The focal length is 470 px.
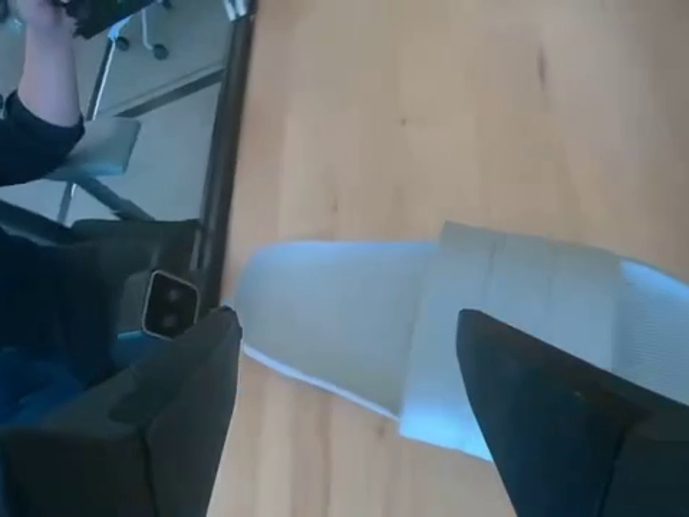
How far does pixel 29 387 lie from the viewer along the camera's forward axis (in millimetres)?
431

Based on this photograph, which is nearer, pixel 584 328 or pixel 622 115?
pixel 584 328

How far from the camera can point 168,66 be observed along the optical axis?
1.639 metres

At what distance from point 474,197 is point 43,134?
49.0 centimetres

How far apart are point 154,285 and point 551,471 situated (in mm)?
271

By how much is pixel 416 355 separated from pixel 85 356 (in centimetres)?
40.5

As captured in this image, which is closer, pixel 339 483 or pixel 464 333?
pixel 464 333

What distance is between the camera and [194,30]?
1647 mm

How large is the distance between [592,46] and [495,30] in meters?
0.065

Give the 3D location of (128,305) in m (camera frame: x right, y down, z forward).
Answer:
(-0.142, 0.031, 0.295)

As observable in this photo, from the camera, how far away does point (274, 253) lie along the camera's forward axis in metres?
0.356

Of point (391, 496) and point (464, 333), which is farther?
point (391, 496)

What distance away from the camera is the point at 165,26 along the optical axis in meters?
1.762

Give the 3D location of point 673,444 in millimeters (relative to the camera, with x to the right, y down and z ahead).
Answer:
(36, 20, 53)

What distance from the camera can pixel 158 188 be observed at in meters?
1.382

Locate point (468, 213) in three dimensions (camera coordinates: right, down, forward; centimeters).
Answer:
(7.6, -2.8, 29.2)

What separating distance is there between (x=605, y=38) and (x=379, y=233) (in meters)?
0.178

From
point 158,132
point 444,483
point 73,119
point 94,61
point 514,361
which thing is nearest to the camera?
point 514,361

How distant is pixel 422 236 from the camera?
303 millimetres

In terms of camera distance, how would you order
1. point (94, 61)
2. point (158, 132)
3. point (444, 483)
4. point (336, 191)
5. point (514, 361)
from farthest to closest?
1. point (94, 61)
2. point (158, 132)
3. point (336, 191)
4. point (444, 483)
5. point (514, 361)

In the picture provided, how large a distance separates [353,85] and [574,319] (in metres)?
0.267

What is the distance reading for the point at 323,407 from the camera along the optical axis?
289 millimetres

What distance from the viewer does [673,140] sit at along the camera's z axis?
24.6cm
